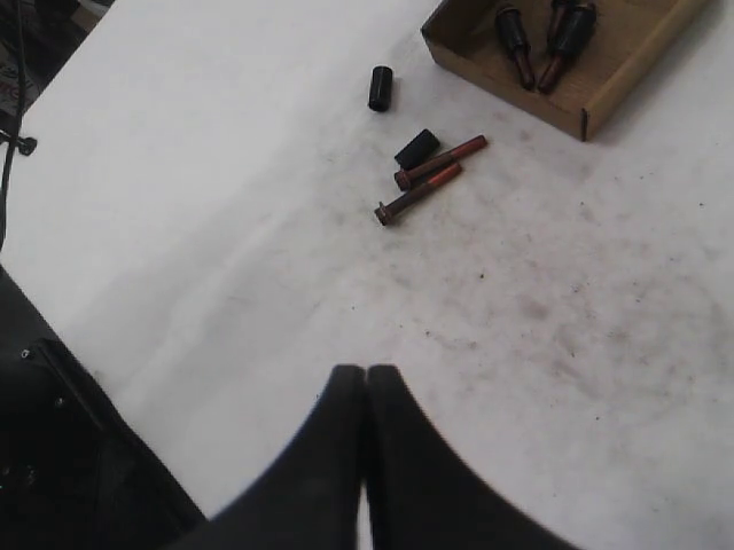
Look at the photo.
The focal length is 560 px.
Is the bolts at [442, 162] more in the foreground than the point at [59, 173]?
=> yes
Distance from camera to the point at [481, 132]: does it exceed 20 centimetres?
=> yes
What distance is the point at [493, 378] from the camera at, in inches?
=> 14.4 inches
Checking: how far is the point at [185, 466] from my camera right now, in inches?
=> 16.9 inches
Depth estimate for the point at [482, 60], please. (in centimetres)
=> 45.0 centimetres
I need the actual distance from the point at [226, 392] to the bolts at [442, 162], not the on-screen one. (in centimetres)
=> 24.3 centimetres
